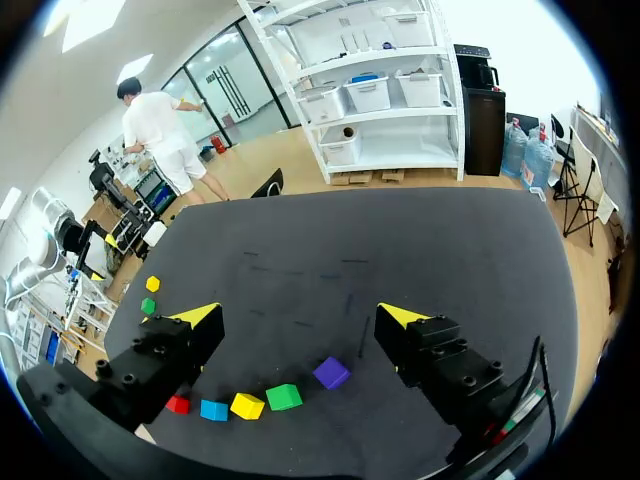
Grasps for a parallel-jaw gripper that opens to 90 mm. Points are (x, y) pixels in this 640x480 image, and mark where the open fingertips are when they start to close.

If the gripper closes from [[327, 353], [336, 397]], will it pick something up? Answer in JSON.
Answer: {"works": true}

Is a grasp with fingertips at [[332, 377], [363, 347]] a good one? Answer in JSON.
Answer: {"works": false, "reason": "finger_hits_object"}

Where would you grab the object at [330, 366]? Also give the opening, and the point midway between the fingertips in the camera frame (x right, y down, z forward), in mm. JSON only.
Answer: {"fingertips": [[319, 388], [350, 359]], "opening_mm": 53, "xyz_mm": [35, 172, 215]}

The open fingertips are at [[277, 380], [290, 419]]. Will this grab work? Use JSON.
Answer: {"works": true}

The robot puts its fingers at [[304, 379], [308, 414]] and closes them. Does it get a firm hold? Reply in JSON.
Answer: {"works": false, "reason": "slips"}

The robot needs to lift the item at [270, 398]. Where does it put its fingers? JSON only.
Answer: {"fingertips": [[260, 391], [319, 402]]}

